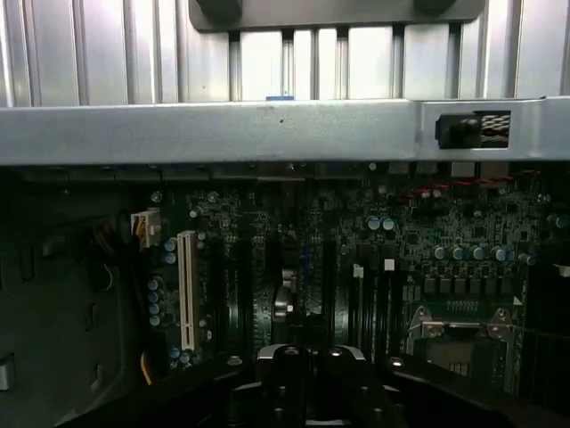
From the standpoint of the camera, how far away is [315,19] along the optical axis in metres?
0.249

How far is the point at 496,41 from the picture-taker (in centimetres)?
24.5

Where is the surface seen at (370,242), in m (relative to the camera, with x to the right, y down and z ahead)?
(0.061, 0.017, 0.248)

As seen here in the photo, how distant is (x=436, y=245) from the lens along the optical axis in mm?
245

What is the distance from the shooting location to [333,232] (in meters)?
0.249

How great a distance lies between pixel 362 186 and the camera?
9.63 inches

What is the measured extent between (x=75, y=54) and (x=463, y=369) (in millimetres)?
375

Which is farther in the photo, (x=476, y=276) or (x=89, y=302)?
(x=476, y=276)

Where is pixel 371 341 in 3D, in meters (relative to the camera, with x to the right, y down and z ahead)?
(0.064, 0.090, 0.254)

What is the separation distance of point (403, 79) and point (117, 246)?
0.726 ft

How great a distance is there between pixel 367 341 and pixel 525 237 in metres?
0.132

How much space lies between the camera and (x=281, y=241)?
253mm

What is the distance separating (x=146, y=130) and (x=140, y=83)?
0.197m

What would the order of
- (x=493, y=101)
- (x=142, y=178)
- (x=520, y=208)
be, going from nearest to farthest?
(x=493, y=101)
(x=142, y=178)
(x=520, y=208)

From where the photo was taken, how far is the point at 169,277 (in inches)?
10.22

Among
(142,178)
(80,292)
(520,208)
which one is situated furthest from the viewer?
(520,208)

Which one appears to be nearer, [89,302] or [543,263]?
[89,302]

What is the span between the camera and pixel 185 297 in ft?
0.827

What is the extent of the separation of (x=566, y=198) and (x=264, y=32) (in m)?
0.242

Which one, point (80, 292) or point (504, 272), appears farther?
point (504, 272)

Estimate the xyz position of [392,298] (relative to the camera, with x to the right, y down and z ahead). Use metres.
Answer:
(0.077, 0.057, 0.250)

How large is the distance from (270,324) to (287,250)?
58 millimetres

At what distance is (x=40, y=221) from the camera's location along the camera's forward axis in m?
0.167
